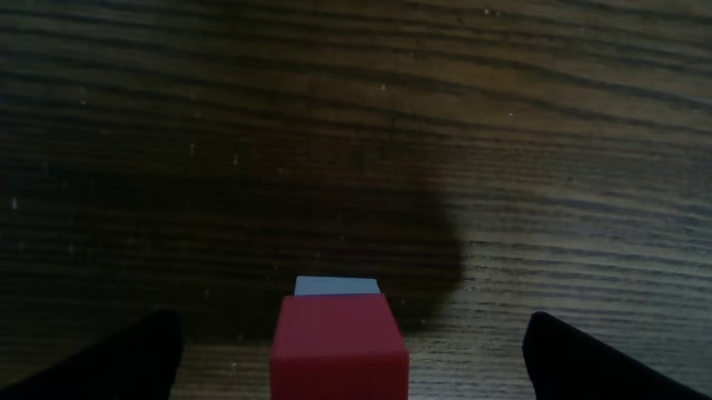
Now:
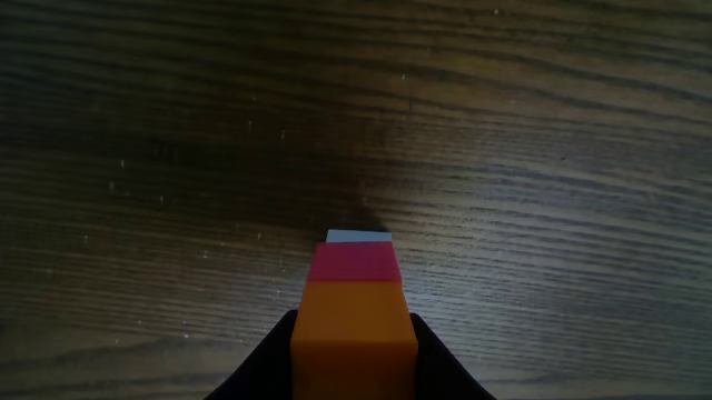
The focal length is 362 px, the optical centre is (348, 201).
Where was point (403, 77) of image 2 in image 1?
[382, 86]
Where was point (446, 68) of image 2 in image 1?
[433, 76]
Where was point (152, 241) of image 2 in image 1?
[58, 308]
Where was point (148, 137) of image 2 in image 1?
[52, 167]
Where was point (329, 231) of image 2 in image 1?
[298, 279]
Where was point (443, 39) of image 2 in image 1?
[427, 42]
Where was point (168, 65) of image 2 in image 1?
[81, 73]
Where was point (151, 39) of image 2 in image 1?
[57, 40]
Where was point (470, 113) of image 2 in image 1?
[463, 129]
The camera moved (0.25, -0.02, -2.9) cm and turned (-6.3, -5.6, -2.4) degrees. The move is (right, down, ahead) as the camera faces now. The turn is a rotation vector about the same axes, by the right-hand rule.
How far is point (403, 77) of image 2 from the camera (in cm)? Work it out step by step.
Match in image 1: (382, 86)
Lens distortion: small
Without the rotation = (382, 86) rotated by (6.3, 5.6, 2.4) degrees = (426, 41)
Disparity in y = 41 - 77 = -36 px
Pixels from centre = 41 - 201 = -160 px
Depth = (focal length · move down - pixels from centre · move ahead) / disparity = (362 · (-0.02) - (-160) · (-2.9)) / (-36) = (-7.24 - 464) / (-36) = -471.24 / (-36) = 13.1 cm
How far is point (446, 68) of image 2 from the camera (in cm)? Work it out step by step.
Match in image 1: (433, 76)
Lens distortion: small
Without the rotation = (433, 76) rotated by (6.3, 5.6, 2.4) degrees = (483, 30)
Disparity in y = 30 - 68 = -38 px
Pixels from centre = 30 - 201 = -171 px
Depth = (focal length · move down - pixels from centre · move ahead) / disparity = (362 · (-0.02) - (-171) · (-2.9)) / (-38) = (-7.24 - 495.9) / (-38) = -503.14 / (-38) = 13.2 cm
